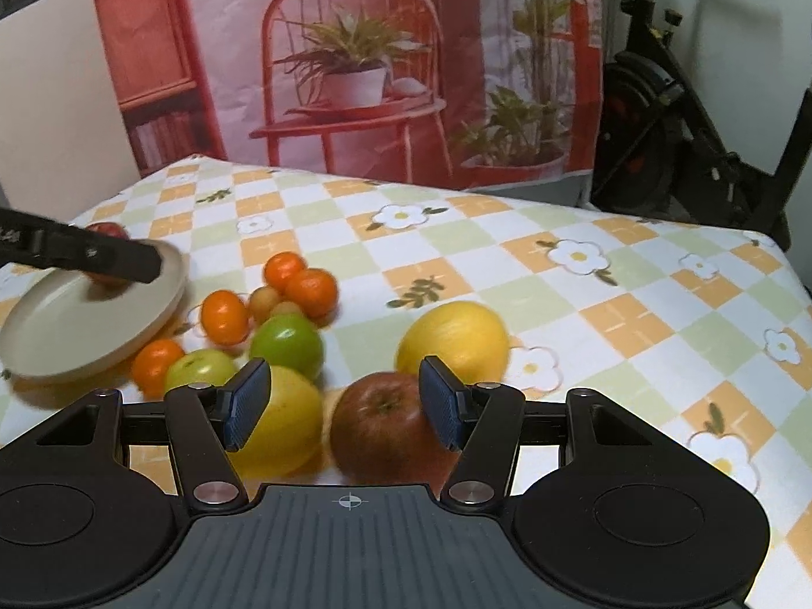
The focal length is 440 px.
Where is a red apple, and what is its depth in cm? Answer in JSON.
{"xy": [382, 438], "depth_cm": 16.6}
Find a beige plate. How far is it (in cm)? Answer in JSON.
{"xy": [68, 328], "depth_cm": 33.4}
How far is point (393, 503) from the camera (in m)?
0.053
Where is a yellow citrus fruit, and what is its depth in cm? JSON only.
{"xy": [463, 333], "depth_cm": 21.4}
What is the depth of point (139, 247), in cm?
18.9
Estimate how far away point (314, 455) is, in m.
0.218
